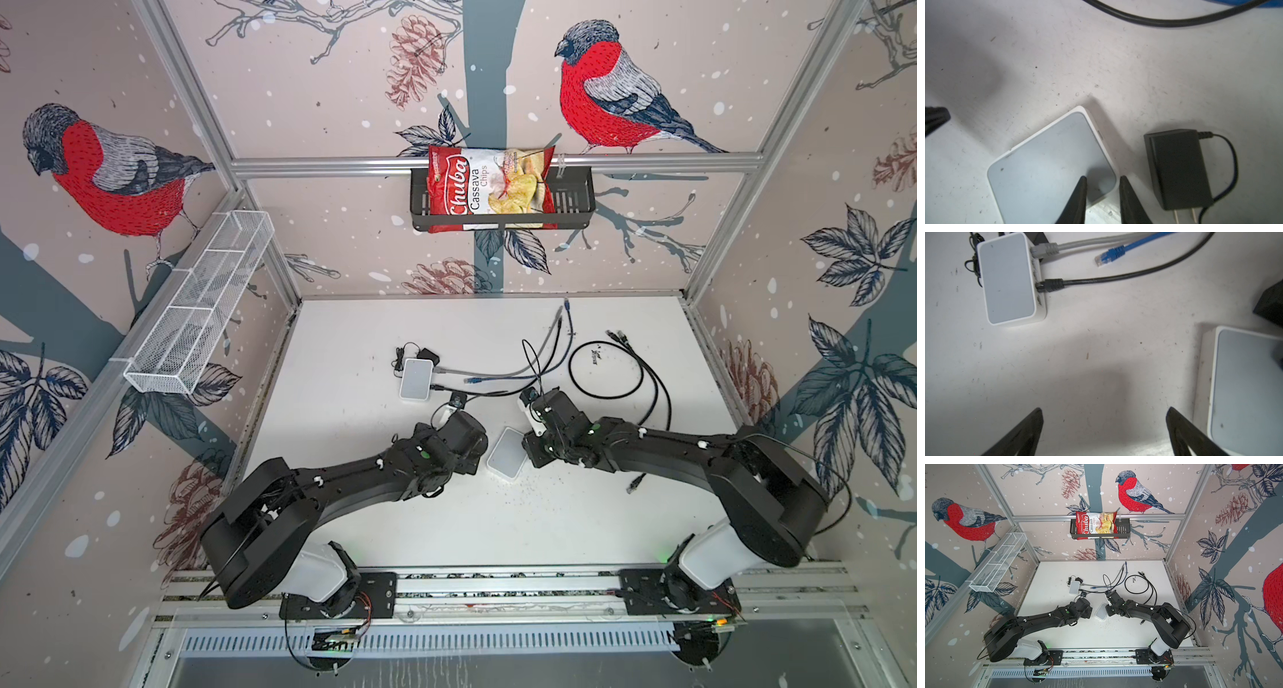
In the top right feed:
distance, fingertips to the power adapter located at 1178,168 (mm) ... 56
